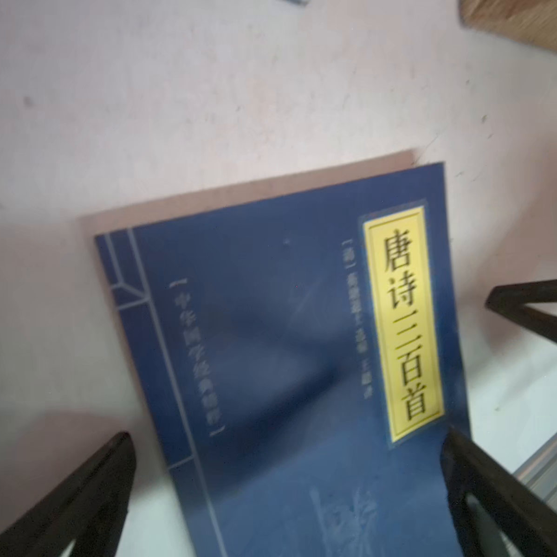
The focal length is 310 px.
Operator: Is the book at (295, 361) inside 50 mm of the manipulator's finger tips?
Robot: Yes
